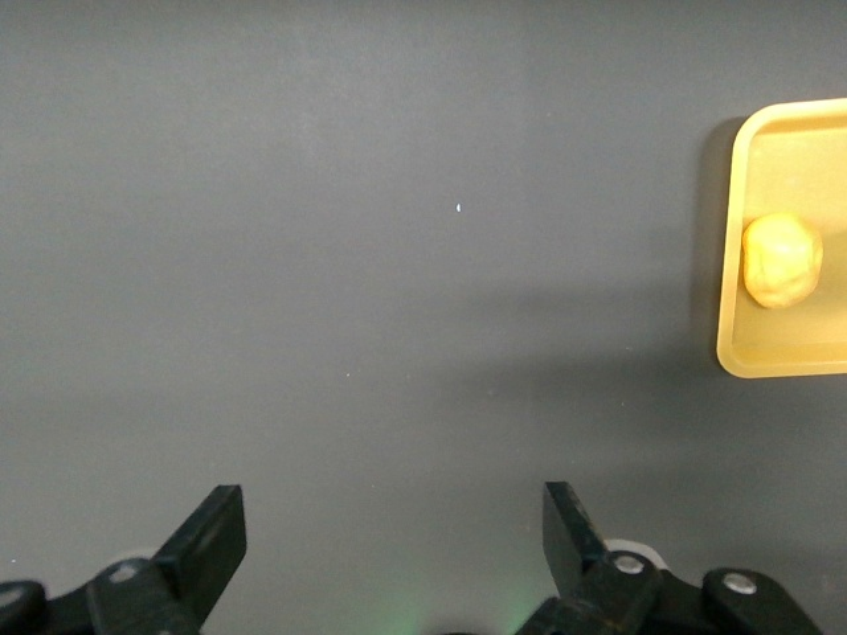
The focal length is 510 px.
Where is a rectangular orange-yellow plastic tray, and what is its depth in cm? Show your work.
Pixel: (789, 152)
Edge pixels: (782, 105), (782, 375)
Span in the image = 375 - 105 = 270 px
Physical span ≈ 26.1 cm
Depth = focal length · physical span / span in the image = 510 · 26.1 / 270 = 49.3 cm
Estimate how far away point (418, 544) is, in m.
0.628
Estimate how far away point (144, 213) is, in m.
0.535
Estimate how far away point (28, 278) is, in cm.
56.0
